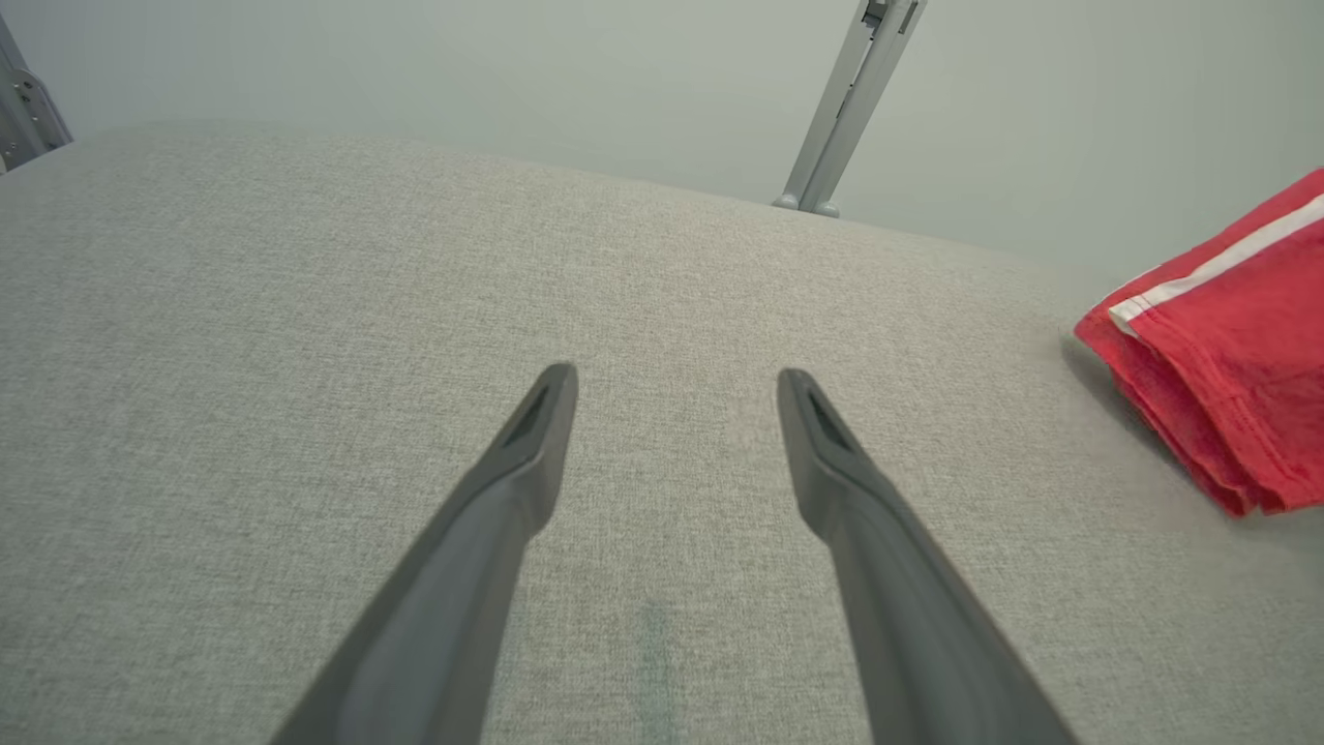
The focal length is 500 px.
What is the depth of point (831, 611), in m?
0.172
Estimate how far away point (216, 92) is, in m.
0.556
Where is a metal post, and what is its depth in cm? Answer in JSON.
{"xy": [848, 102], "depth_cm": 62.0}
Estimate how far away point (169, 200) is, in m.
0.248
